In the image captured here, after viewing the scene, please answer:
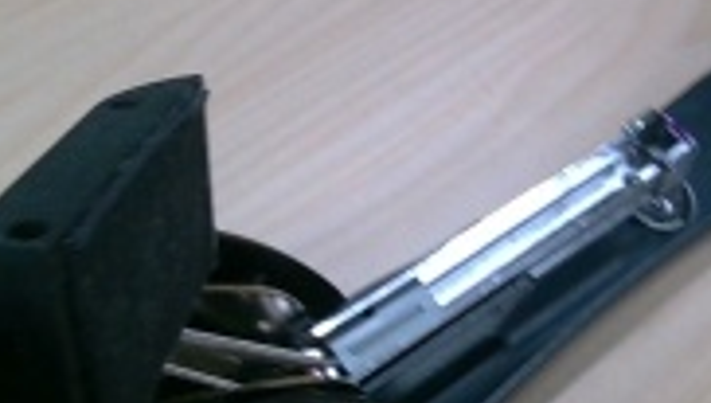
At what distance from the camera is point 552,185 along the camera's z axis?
22.9 centimetres

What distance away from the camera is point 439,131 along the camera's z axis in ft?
0.960

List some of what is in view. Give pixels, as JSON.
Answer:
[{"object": "stapler", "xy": [709, 123]}]

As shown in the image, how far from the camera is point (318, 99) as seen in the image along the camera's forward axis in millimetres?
304

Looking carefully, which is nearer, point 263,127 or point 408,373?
point 408,373

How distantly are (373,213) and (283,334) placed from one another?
94mm

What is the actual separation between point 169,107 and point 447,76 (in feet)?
0.713

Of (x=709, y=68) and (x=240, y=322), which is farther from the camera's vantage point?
(x=709, y=68)

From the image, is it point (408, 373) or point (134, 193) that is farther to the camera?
point (408, 373)

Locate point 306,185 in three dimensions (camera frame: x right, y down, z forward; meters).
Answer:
(-0.015, -0.006, 0.284)

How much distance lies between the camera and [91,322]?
0.254 ft

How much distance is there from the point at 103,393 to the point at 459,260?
0.481ft

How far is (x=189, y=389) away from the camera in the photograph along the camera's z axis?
0.483 feet

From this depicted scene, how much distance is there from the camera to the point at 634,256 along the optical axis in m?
0.246

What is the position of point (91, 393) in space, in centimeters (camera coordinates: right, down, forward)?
(-2.3, 1.7, 7.9)

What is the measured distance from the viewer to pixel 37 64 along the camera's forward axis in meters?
0.321

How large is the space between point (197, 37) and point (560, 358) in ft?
0.584

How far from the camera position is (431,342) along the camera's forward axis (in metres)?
0.210
